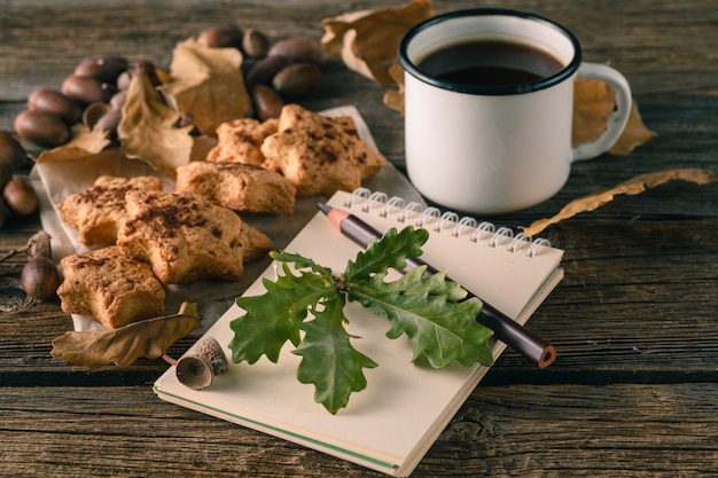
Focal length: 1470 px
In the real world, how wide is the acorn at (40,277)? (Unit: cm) 1.9
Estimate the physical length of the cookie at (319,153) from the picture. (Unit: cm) 6.2
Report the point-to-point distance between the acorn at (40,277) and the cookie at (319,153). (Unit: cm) 15.8
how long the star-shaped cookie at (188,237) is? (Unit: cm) 7.0
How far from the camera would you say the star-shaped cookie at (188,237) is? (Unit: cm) 71.1
